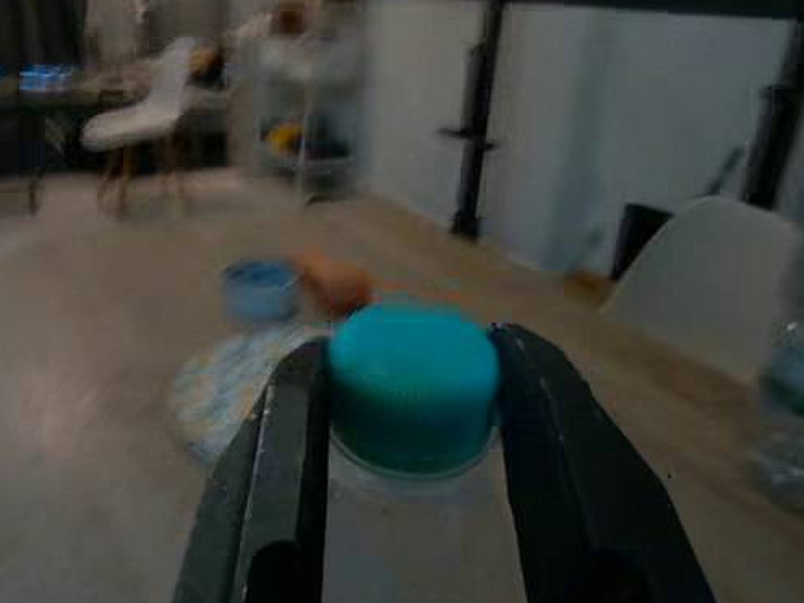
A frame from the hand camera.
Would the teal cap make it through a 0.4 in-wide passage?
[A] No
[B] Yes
A
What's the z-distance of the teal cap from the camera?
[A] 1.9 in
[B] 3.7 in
B
